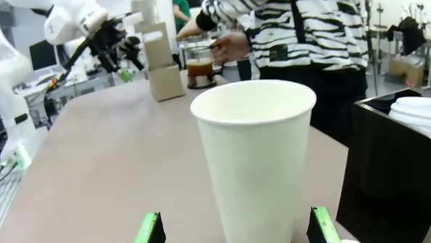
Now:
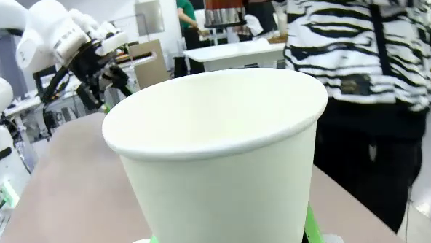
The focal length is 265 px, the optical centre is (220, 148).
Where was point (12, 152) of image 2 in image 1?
[28, 119]
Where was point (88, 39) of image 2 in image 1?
[108, 18]
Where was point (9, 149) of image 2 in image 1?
[25, 115]
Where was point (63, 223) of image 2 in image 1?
[84, 156]
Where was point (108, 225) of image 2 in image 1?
[125, 152]
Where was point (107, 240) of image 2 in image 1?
[124, 160]
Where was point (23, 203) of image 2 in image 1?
[44, 150]
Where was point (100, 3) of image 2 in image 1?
out of view
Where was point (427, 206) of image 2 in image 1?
hidden
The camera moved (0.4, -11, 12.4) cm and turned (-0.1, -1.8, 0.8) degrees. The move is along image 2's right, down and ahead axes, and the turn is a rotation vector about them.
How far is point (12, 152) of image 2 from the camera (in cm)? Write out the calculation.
Match in image 1: (28, 119)
Lens distortion: too large to triangulate
Estimated depth ~ 66.2 cm
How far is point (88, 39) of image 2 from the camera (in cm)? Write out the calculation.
Match in image 1: (108, 18)
Lens distortion: too large to triangulate
Estimated depth ~ 49.9 cm
